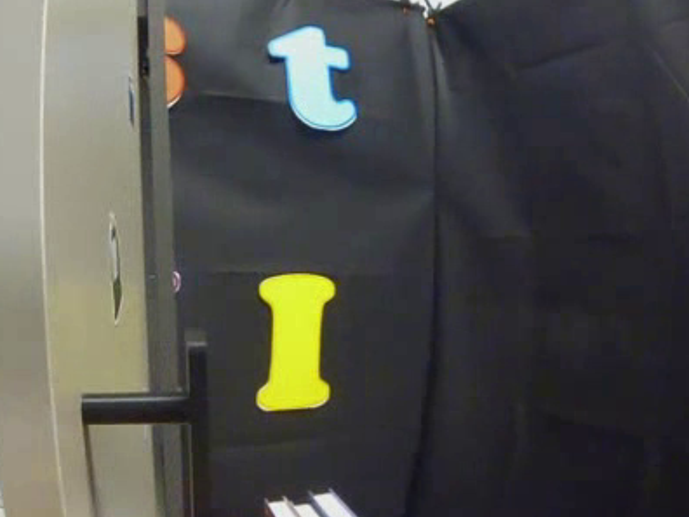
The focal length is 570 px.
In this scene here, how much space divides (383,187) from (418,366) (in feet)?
1.220

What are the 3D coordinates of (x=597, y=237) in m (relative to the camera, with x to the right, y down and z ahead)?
(0.368, -0.037, 0.741)

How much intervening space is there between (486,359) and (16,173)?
0.899 metres

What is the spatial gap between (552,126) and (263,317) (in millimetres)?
587

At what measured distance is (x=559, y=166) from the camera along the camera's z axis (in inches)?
31.58

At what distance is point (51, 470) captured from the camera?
0.337ft

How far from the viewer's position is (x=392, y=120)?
1010 mm

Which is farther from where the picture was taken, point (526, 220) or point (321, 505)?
point (526, 220)

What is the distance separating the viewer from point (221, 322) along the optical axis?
2.894 feet

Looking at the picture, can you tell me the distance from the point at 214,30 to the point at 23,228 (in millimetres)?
914

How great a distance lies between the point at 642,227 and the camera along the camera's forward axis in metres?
0.673

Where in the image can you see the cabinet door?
(49, 220)

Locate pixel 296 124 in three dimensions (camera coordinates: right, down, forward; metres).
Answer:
(-0.074, -0.262, 0.940)

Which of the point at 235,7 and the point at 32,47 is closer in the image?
the point at 32,47

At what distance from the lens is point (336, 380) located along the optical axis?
0.959m

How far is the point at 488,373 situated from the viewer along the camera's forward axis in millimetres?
910

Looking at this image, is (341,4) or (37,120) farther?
(341,4)

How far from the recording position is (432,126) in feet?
3.440
